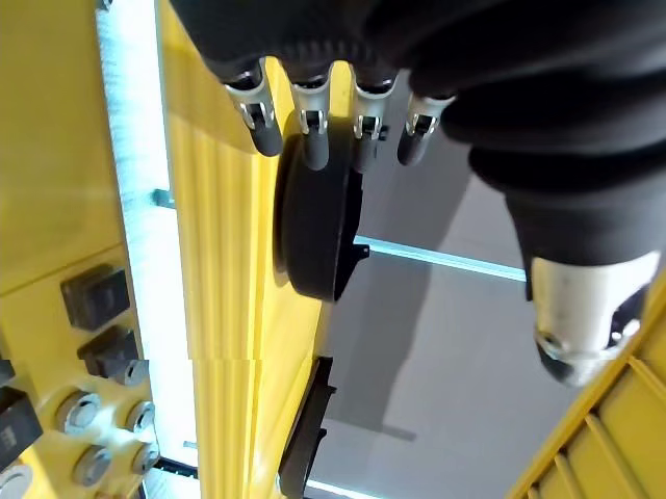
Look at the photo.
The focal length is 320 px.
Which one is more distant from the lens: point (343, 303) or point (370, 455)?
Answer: Point (370, 455) is farther.
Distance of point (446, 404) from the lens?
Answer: Roughly 110.3 centimetres from the viewpoint.
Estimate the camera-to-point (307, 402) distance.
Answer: Close to 61.0 centimetres.
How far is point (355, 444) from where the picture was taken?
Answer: The depth is 124.6 centimetres.
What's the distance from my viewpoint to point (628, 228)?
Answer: Close to 12.1 centimetres.
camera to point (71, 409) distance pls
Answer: Looks like 71.2 centimetres.
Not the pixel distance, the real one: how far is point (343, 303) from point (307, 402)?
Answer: Around 43.8 centimetres, point to point.
